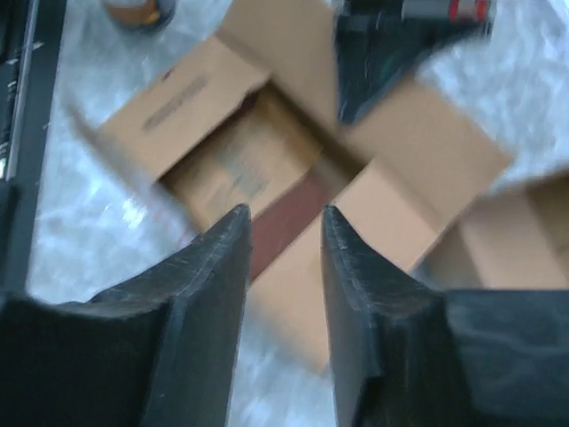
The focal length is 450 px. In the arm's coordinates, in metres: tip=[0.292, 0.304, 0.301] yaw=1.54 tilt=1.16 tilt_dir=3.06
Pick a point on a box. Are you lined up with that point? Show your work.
Box: pixel (303, 175)
Going straight down, the gripper lands at: (267, 257)
Error right in the picture: about 0.031 m
Error up in the picture: about 0.070 m
Picture right, in the arm's axes = (cos(yaw), sin(yaw)) = (cos(1.54), sin(1.54)) = (0.031, 1.000)
Picture up, in the arm's axes = (-sin(yaw), cos(yaw)) = (-1.000, 0.031)
Move = error right * picture right + error up * picture up = 0.031 * (0.031, 1.000) + 0.070 * (-1.000, 0.031) = (-0.069, 0.033) m
Target = tip + move = (0.292, 0.304) + (-0.069, 0.033) = (0.223, 0.337) m
Length of the move = sqrt((-0.069)^2 + 0.033^2) = 0.076 m
Lined up (within 0.02 m)? 0.076 >= 0.02, so no
